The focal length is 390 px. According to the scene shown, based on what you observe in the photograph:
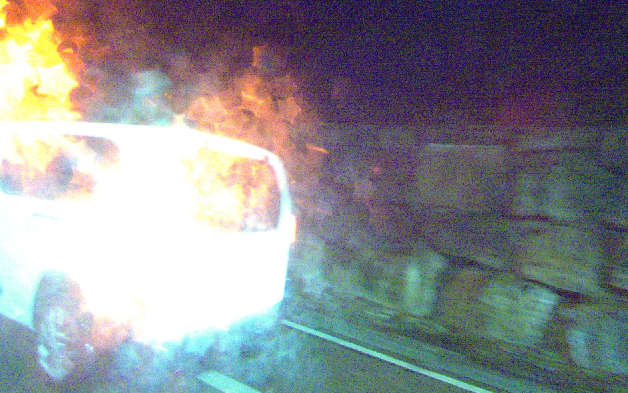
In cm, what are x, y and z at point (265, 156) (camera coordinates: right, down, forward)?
(-40, -32, 324)

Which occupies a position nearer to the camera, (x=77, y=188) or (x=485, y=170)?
(x=77, y=188)

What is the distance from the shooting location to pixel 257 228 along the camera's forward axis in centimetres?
304

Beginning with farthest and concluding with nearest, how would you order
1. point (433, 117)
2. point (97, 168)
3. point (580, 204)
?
point (433, 117) > point (580, 204) > point (97, 168)

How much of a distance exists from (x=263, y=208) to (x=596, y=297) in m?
3.81

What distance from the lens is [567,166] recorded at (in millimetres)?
4635

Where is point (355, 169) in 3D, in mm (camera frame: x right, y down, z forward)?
(615, -386, 5934)

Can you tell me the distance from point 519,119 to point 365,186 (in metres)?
4.36

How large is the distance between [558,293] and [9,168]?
5665 millimetres

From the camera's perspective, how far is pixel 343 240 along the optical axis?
582 centimetres

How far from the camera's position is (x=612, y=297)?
4.33 m

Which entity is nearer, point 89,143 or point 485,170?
point 89,143

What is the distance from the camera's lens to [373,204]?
5.71 metres

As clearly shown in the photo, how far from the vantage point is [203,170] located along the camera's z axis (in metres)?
2.55

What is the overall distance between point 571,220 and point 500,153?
110cm

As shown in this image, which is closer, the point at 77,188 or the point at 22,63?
the point at 77,188

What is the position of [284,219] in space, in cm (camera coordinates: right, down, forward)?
(-26, 19, 347)

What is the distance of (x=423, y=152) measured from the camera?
548cm

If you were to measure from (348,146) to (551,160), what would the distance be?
2.65 metres

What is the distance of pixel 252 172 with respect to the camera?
306cm

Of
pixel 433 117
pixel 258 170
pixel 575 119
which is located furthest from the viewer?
pixel 433 117

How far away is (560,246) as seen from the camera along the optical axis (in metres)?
4.52

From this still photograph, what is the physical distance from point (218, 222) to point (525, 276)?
3.74m
